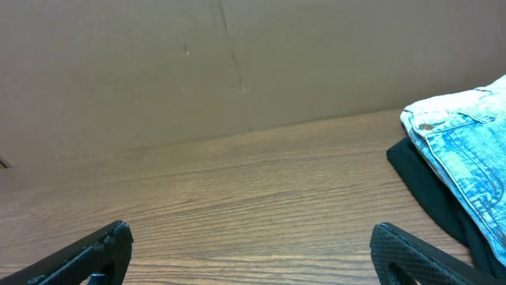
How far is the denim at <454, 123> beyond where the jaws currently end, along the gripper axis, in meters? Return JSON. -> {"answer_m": 0.252}
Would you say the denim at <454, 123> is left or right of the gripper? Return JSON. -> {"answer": "right"}
